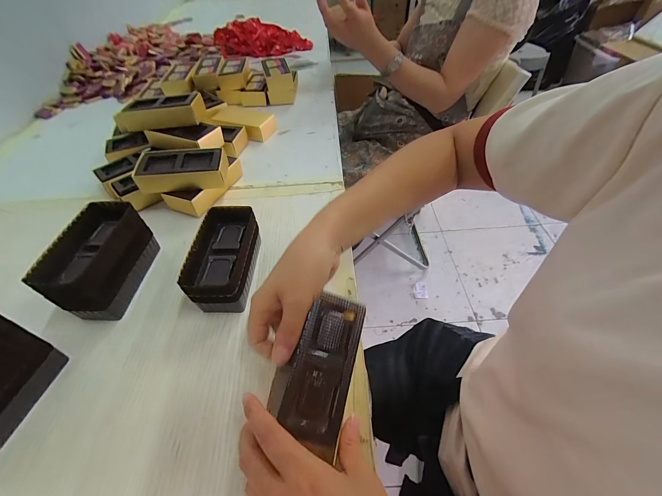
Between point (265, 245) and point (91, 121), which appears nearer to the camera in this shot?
point (265, 245)

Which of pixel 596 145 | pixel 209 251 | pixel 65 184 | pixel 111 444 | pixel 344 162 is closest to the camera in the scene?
pixel 596 145

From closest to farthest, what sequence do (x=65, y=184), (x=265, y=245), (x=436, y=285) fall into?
(x=265, y=245)
(x=65, y=184)
(x=436, y=285)

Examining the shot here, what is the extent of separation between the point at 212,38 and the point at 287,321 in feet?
3.590

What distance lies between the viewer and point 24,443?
0.257 m

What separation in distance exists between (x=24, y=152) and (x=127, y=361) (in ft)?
1.970

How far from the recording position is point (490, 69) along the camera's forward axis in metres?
0.710

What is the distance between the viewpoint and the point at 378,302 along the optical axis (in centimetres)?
113.7

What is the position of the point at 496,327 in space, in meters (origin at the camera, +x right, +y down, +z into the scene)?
(0.582, 0.279, 1.053)

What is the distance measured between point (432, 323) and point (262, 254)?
33.4 centimetres

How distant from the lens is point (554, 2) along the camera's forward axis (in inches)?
72.92

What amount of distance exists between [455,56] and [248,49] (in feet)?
1.967

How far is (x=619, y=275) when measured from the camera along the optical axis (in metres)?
0.186

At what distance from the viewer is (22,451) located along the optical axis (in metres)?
0.253

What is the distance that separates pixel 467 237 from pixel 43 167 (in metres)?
1.403

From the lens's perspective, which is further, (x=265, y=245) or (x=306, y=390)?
(x=265, y=245)

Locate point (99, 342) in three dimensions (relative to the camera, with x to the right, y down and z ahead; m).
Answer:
(-0.245, 0.100, 0.317)

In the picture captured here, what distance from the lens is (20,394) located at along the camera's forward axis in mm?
272

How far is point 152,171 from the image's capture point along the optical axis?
15.84 inches

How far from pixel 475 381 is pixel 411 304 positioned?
82.1cm

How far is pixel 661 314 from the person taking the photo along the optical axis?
0.160m

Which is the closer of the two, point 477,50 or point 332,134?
point 332,134

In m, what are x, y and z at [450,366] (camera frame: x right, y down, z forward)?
(0.173, 0.171, 0.434)
